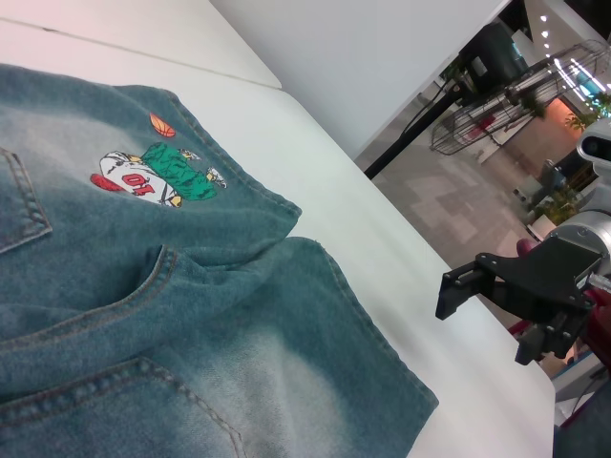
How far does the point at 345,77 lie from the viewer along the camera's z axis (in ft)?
3.013

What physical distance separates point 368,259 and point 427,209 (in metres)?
3.205

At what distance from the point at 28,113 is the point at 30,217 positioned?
0.110 m

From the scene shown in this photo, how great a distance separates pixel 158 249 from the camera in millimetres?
353

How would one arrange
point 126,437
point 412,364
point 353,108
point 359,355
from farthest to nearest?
point 353,108 > point 412,364 > point 359,355 > point 126,437

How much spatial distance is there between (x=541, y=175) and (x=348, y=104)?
4661 mm

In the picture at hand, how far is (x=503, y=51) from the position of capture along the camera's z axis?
1508 millimetres

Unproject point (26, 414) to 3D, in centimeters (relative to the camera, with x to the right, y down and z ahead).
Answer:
(-10.8, 7.2, 23.3)

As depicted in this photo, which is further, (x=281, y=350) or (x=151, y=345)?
(x=281, y=350)

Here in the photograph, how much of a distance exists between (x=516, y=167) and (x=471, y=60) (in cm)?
390.8

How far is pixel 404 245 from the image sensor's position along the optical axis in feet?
2.502

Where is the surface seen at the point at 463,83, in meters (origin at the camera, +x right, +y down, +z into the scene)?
(0.453, -0.410, 1.615)

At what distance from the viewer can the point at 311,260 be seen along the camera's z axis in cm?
46.2

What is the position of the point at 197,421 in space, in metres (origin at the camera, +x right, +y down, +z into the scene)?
(-0.051, 0.095, 0.293)

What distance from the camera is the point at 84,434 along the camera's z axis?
24.7 cm

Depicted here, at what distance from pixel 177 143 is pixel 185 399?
25.7 cm

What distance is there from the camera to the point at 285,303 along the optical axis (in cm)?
41.7

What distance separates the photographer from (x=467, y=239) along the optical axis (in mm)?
3865

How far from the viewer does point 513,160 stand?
519.6 cm

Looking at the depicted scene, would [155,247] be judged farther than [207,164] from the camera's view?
No

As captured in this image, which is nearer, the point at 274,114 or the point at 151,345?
the point at 151,345

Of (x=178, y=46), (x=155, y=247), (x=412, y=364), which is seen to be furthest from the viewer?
(x=178, y=46)

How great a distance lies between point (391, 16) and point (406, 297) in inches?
18.11
